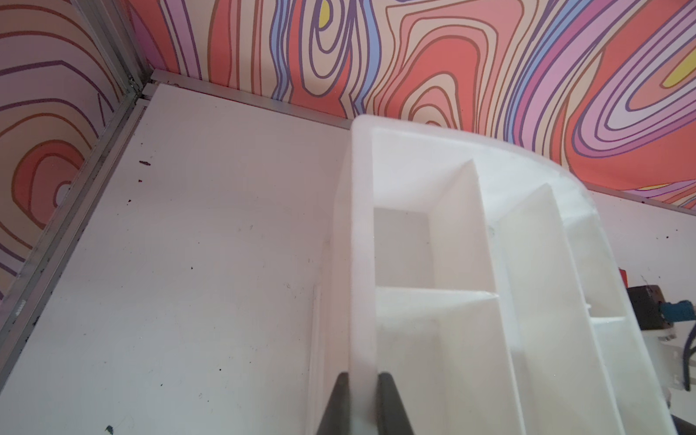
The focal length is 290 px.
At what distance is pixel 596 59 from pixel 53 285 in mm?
691

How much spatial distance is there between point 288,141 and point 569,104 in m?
0.431

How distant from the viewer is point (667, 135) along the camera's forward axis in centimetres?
45.9

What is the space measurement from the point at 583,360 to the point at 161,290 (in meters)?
0.369

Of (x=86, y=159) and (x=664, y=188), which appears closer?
(x=86, y=159)

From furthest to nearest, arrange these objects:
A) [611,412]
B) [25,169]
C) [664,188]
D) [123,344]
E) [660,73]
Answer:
[664,188], [660,73], [25,169], [123,344], [611,412]

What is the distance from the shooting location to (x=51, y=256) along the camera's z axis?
34.7 centimetres

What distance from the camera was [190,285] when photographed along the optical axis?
335 mm

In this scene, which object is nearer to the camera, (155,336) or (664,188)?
(155,336)

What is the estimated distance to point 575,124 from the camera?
46.4cm

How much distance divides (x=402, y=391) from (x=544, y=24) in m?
0.431

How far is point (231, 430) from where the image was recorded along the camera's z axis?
28.7cm

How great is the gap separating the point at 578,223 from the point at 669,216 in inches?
24.35

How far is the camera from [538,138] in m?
0.496

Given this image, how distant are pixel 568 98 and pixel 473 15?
0.202 meters

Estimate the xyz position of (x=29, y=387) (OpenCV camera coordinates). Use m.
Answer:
(-0.285, 0.144, 0.275)

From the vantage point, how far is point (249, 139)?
1.412 feet

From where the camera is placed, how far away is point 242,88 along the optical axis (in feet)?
1.578

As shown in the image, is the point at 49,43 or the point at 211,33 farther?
the point at 211,33

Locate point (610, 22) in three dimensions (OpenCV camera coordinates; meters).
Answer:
(0.319, -0.221, 0.345)

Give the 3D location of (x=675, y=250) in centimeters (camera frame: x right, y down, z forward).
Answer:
(60.7, 5.8, 51.1)

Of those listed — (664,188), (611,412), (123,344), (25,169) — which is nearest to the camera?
(611,412)

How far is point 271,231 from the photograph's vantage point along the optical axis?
1.242 feet
